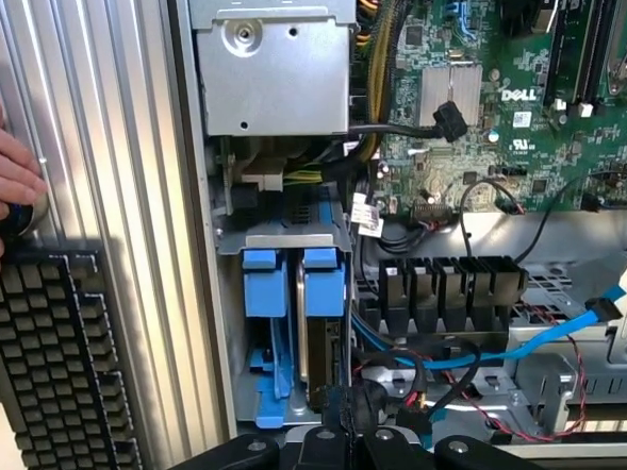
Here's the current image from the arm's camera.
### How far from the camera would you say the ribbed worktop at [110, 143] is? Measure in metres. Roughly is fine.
0.35 m

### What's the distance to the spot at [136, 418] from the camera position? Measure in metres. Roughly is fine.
0.43 m

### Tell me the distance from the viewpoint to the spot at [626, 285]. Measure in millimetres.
285 mm

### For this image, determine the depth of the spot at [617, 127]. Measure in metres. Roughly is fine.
0.33 m

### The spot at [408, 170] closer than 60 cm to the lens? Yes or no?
yes

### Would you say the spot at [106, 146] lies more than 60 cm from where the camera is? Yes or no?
no

